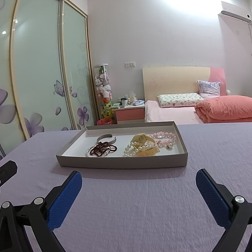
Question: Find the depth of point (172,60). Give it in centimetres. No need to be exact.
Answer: 205 cm

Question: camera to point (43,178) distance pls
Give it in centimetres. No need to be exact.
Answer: 30 cm

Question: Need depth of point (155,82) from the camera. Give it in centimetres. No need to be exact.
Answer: 216 cm

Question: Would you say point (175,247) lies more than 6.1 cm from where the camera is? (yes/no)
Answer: yes

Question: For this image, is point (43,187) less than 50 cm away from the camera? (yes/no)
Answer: yes

